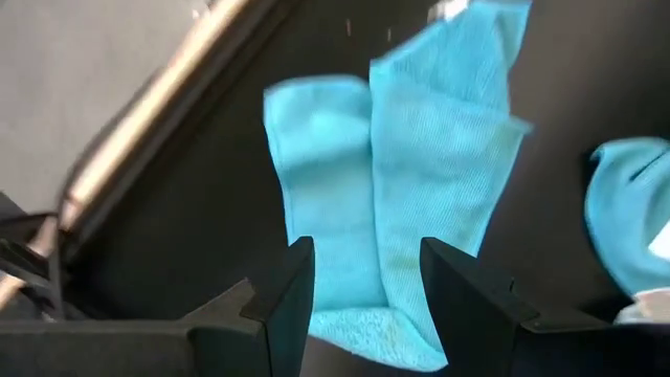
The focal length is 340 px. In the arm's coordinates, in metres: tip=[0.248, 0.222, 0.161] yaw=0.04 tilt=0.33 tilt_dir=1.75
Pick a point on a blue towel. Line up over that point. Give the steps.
Blue towel: pixel (626, 208)
Spot straight below the gripper: (361, 212)
Gap right in the picture: about 0.195 m
Gap up in the picture: about 0.003 m
Picture right, in the arm's axes = (cos(yaw), sin(yaw)) = (cos(0.04), sin(0.04)) = (0.999, 0.040)
Picture up, in the arm's axes = (-sin(yaw), cos(yaw)) = (-0.040, 0.999)
Move = gap right * picture right + gap up * picture up = 0.195 * (0.999, 0.040) + 0.003 * (-0.040, 0.999) = (0.195, 0.011) m
New position = tip + move = (0.248, 0.222) + (0.195, 0.011) = (0.443, 0.233) m
Length of the move = sqrt(0.195^2 + 0.011^2) = 0.195 m
Lined up before moving (within 0.02 m)? 0.195 >= 0.02, so no
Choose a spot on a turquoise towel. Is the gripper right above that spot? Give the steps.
Turquoise towel: pixel (394, 151)
Spot straight below the gripper: (361, 212)
Gap right in the picture: about 0.023 m
Gap up in the picture: about 0.046 m
Picture right, in the arm's axes = (cos(yaw), sin(yaw)) = (cos(0.04), sin(0.04)) = (0.999, 0.040)
Picture up, in the arm's axes = (-sin(yaw), cos(yaw)) = (-0.040, 0.999)
Move = gap right * picture right + gap up * picture up = 0.023 * (0.999, 0.040) + 0.046 * (-0.040, 0.999) = (0.021, 0.047) m
New position = tip + move = (0.248, 0.222) + (0.021, 0.047) = (0.269, 0.269) m
Length of the move = sqrt(0.021^2 + 0.047^2) = 0.051 m
Lined up (within 0.02 m)? 0.051 >= 0.02, so no
